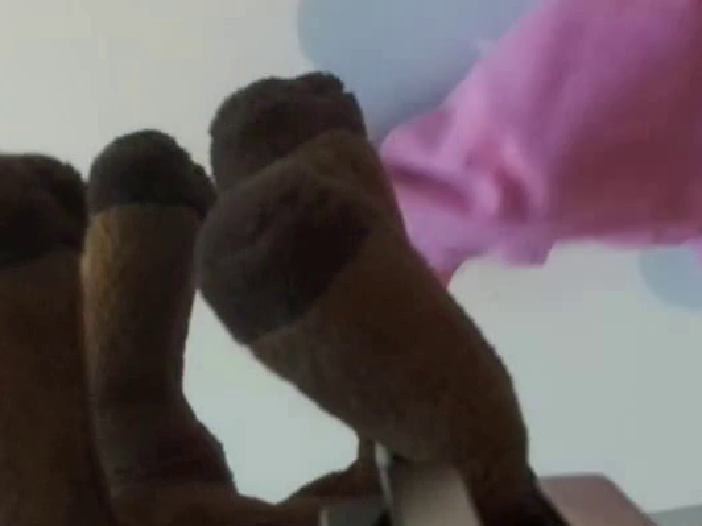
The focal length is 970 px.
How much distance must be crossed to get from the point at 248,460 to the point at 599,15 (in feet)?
1.109

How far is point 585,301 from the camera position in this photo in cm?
40.3

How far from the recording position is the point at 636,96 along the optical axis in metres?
0.257

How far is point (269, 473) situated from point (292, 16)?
11.90 inches

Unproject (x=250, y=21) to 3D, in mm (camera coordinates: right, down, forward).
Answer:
(-32, -74, 304)

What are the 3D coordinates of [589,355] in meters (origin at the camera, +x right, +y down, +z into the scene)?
(0.103, 0.041, 0.432)

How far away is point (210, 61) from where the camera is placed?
12.44 inches

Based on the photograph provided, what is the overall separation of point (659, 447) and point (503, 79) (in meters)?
0.290

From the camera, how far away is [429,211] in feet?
0.947

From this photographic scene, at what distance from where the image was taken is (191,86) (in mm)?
324

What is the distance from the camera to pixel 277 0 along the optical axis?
29.8 centimetres

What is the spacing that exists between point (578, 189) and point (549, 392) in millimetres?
210

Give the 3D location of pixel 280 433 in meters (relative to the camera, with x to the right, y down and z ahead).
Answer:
(-0.037, 0.089, 0.497)

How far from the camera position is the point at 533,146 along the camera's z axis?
0.263m

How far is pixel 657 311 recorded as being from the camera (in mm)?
404

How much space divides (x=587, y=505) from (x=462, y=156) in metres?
0.167

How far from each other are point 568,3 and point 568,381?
0.755ft

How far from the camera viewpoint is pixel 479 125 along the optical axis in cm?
26.9
